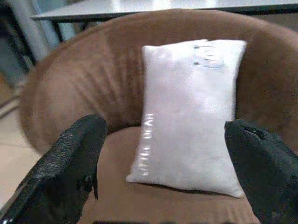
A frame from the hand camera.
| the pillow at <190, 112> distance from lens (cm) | 44.5 |
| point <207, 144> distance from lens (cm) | 42.6 |
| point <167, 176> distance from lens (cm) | 44.8 |
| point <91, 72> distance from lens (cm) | 59.1 |
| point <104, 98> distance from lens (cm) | 62.4 |
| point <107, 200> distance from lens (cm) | 45.9 |
